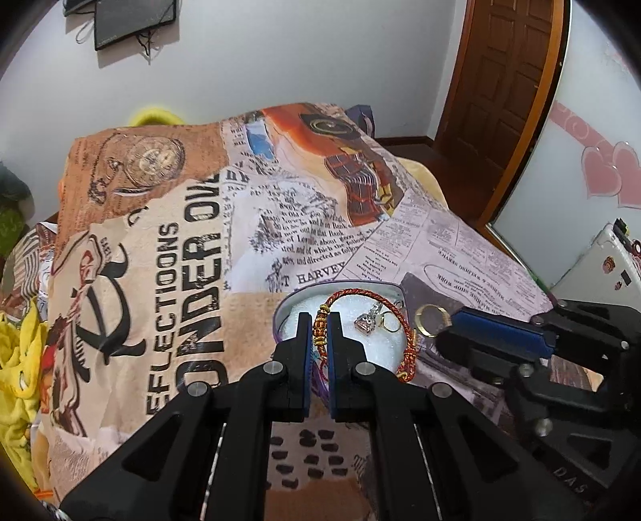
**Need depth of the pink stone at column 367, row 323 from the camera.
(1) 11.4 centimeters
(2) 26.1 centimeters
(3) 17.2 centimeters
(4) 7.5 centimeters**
3

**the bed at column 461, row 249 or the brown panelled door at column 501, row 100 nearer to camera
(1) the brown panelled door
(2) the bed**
2

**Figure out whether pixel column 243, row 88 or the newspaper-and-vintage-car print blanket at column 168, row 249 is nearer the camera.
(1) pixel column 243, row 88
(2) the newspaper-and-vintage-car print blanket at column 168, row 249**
2

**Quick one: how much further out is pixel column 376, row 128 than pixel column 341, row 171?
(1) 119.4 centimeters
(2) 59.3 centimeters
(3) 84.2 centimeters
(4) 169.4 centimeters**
1

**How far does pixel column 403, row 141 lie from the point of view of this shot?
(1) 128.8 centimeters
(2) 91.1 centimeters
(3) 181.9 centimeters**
3

